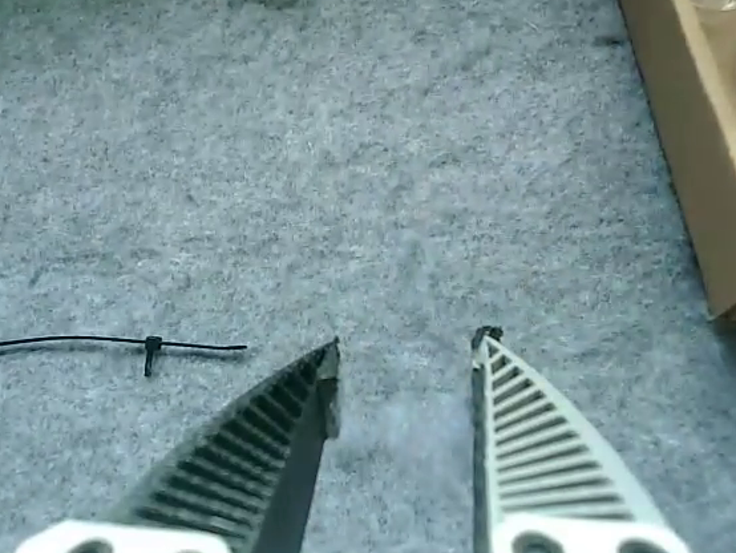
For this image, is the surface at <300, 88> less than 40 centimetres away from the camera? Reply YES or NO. YES
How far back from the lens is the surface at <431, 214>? 21.2 centimetres
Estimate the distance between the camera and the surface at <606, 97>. 21.6 centimetres
